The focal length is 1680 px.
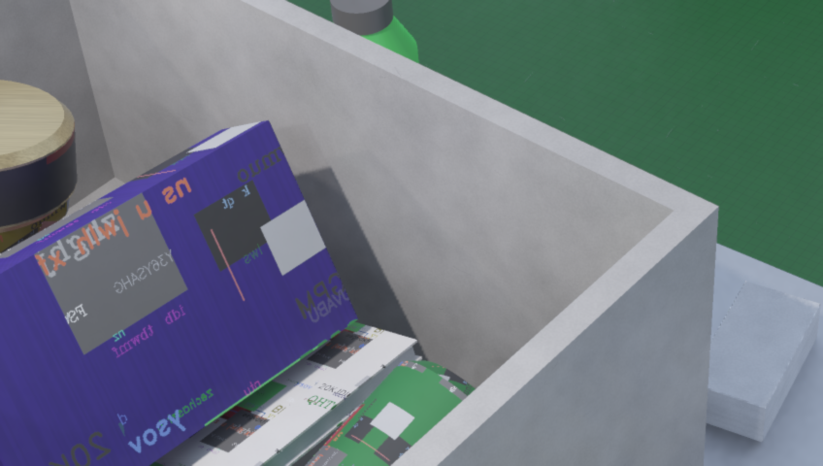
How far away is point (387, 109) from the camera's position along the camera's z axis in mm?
682

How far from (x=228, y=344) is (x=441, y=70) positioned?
5.056 feet

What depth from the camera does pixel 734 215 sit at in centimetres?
194.1

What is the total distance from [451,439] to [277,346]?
7.24 inches

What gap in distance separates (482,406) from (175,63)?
0.314 metres

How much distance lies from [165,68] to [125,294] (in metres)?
0.175

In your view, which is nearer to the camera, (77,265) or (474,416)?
(474,416)

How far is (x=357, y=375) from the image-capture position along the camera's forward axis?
698 millimetres

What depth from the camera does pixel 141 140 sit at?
0.851 meters

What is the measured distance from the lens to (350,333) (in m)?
0.729

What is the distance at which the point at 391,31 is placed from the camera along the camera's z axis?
0.820 meters

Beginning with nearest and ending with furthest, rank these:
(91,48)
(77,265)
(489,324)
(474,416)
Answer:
(474,416) → (77,265) → (489,324) → (91,48)

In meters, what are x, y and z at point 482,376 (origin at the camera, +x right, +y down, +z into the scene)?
(0.032, 0.064, 0.747)

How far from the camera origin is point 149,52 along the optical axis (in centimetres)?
79.4

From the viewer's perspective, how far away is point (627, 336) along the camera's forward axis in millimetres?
580

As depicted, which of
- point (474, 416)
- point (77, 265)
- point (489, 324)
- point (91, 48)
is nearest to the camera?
point (474, 416)

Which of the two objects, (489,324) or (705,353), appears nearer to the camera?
(705,353)

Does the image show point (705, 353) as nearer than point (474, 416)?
No

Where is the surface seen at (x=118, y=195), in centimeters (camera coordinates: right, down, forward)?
(-11.7, -1.5, 67.2)

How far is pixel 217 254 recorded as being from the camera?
677 mm

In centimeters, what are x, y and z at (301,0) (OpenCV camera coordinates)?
(-15.4, -32.4, 233.9)

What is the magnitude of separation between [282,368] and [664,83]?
1511 millimetres

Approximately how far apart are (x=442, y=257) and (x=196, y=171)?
114 millimetres
